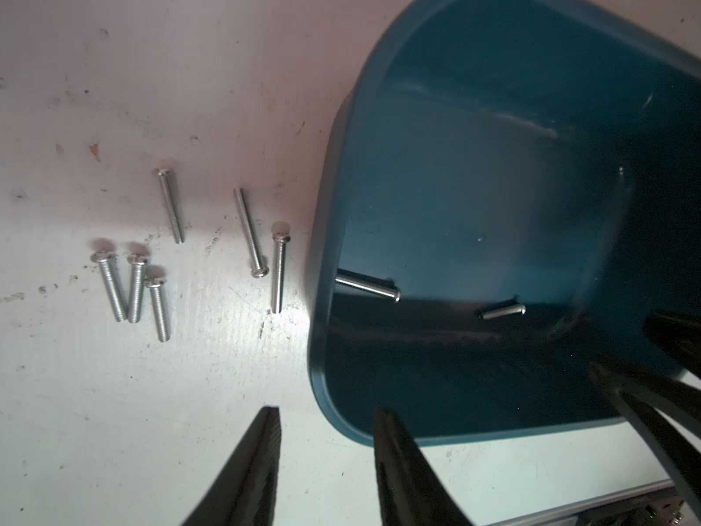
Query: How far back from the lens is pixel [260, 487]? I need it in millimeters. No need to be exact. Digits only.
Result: 71
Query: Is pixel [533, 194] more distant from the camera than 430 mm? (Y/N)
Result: N.
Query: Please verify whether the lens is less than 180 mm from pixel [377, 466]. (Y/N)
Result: Y.
